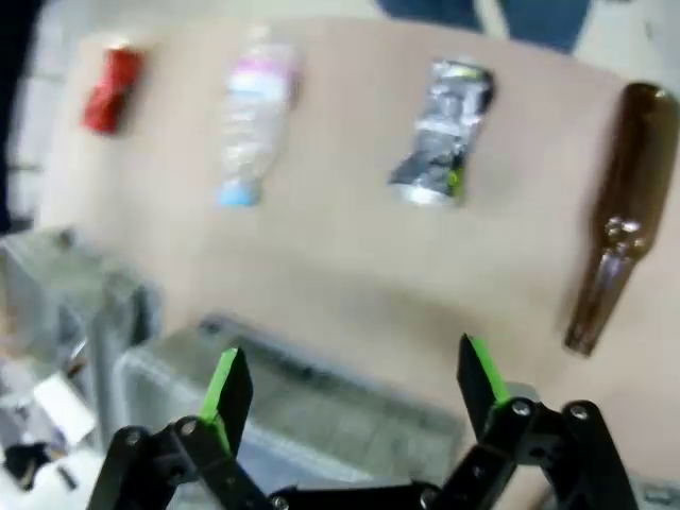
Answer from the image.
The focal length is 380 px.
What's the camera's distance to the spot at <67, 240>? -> 467mm.
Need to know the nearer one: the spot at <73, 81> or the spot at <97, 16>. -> The spot at <73, 81>.
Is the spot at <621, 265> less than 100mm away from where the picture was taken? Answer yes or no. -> No.
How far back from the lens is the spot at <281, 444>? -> 230mm.
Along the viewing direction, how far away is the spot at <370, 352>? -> 322mm.
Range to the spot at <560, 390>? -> 259mm.
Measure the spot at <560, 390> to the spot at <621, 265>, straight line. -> 113mm.
